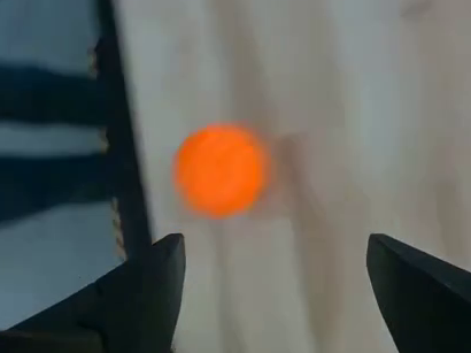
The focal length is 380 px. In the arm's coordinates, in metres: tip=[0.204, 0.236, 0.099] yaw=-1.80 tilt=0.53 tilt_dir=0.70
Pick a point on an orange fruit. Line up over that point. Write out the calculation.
Orange fruit: at (221, 166)
Going straight down, the gripper lands at: (351, 211)
Offset right in the image: about -0.060 m
Offset up in the image: about 0.024 m
Image right, in the arm's axes = (cos(yaw), sin(yaw)) = (cos(-1.80), sin(-1.80)) = (-0.227, -0.974)
Image up, in the arm's axes = (-sin(yaw), cos(yaw)) = (0.974, -0.227)
Move = offset right * image right + offset up * image up = -0.060 * (-0.227, -0.974) + 0.024 * (0.974, -0.227) = (0.037, 0.053) m
New position = tip + move = (0.204, 0.236) + (0.037, 0.053) = (0.241, 0.289) m
Length of the move = sqrt(0.037^2 + 0.053^2) = 0.065 m
Lined up before the move (within 0.02 m)? 0.065 >= 0.02, so no
